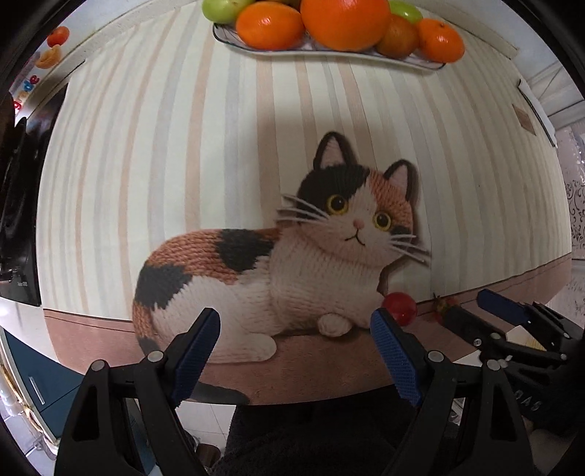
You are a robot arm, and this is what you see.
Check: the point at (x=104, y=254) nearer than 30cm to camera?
Yes.

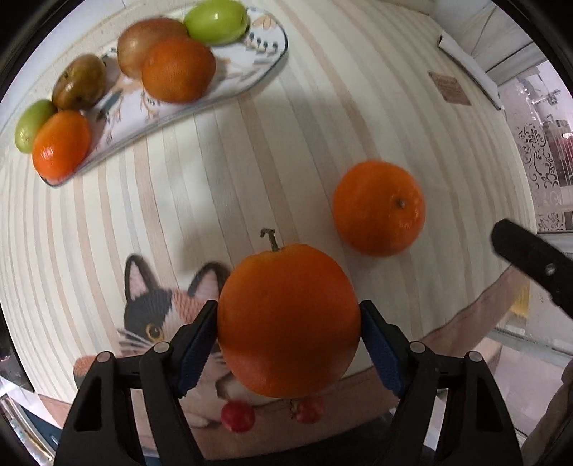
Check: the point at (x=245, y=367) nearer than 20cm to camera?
Yes.

